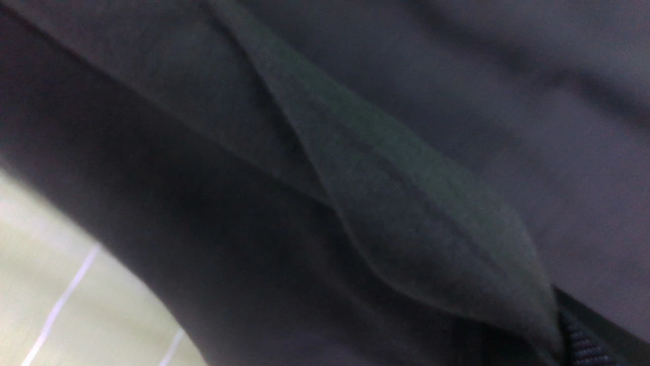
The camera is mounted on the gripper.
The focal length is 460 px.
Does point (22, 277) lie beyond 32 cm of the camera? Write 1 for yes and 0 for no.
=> 0
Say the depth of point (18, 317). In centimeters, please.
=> 19.1 cm
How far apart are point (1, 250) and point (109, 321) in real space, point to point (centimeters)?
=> 5.0 cm
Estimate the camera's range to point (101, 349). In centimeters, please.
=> 19.4 cm
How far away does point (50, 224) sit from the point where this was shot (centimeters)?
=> 18.1 cm
